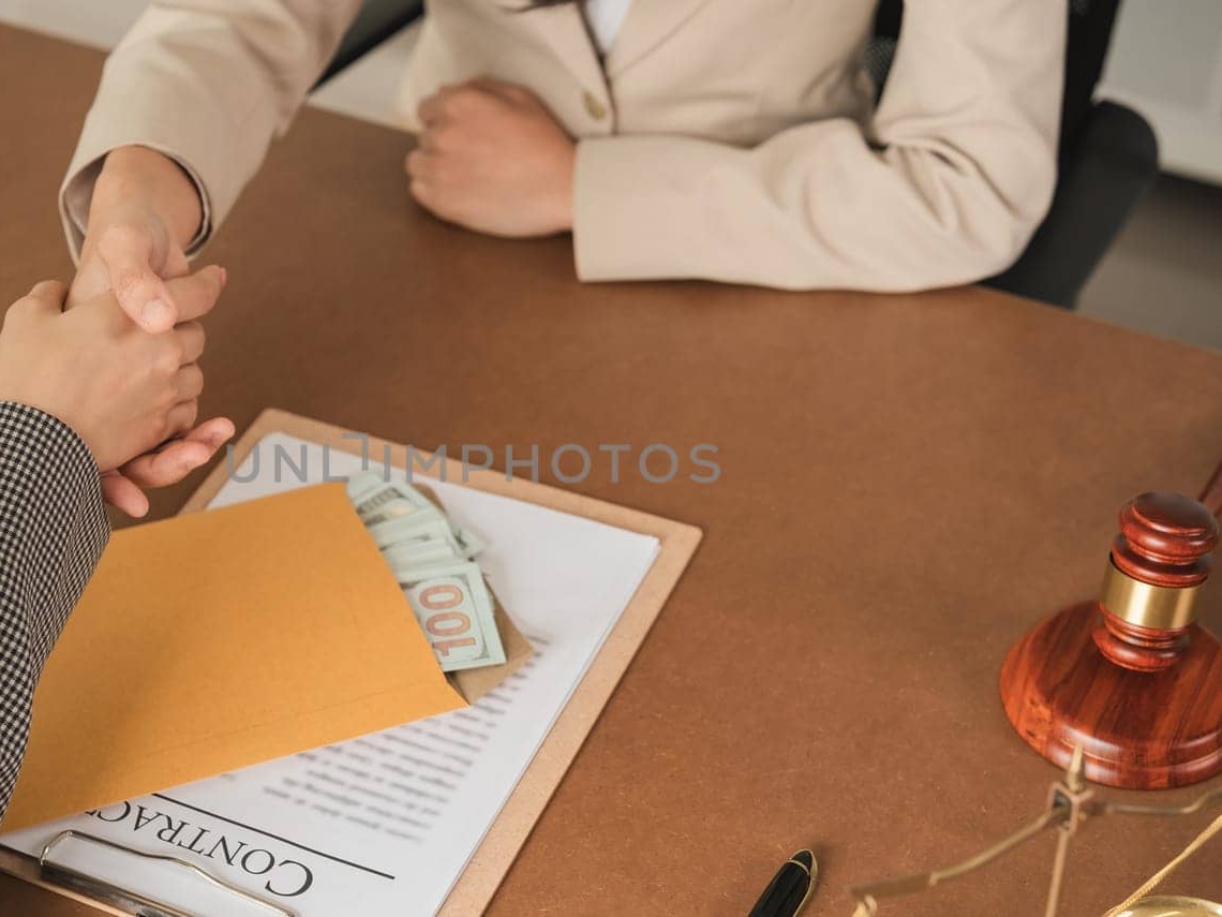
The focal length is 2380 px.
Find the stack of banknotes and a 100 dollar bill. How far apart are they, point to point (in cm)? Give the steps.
Stack of banknotes: at (432, 568), depth ≈ 106.7 cm
100 dollar bill: at (455, 614), depth ≈ 104.7 cm
Offset in the image plane ≈ 2.1 cm
Depth offset = 106.7 − 104.7 = 2.0 cm
Straight-line distance = √(offset in the image plane² + depth offset²) = √(2.1² + 2.0²) = 2.9 cm
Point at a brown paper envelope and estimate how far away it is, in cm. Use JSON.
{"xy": [220, 654], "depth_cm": 103.2}
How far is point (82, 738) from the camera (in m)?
1.000
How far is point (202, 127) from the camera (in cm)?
124.6
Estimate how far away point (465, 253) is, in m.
1.287
